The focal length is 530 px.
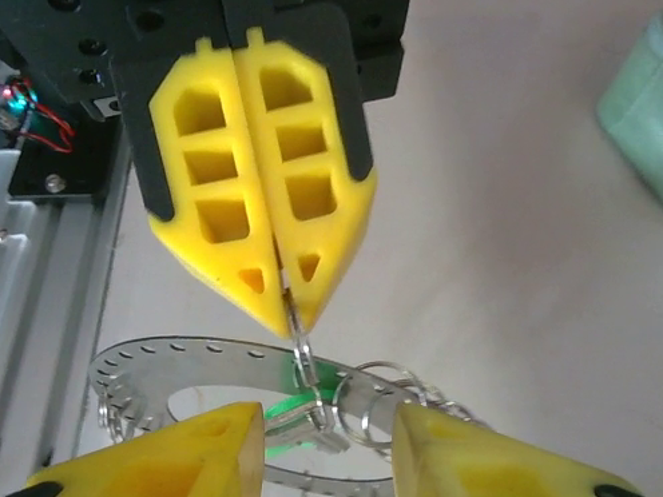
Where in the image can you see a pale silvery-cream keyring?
(153,354)

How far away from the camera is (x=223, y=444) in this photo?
0.074m

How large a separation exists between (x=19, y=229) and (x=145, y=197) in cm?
30.9

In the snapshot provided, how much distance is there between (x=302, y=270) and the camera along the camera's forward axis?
0.378 ft

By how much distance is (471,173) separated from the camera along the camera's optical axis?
1.355 ft

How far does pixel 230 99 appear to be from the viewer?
111 millimetres

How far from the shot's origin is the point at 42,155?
0.388 m

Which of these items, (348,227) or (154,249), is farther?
(154,249)

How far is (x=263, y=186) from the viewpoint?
0.369 ft

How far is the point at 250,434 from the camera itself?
0.262 feet

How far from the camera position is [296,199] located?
0.117m

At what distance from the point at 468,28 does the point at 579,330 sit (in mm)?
323

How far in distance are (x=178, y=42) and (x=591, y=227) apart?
1.174 feet

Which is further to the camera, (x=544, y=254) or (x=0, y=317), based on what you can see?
(x=544, y=254)

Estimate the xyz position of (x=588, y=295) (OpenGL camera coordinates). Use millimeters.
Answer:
(174, -32, -358)

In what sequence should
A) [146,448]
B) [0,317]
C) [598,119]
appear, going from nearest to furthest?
[146,448]
[0,317]
[598,119]

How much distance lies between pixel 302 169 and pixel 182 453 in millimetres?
63

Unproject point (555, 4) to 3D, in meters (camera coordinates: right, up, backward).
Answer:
(0.235, 0.257, -0.548)
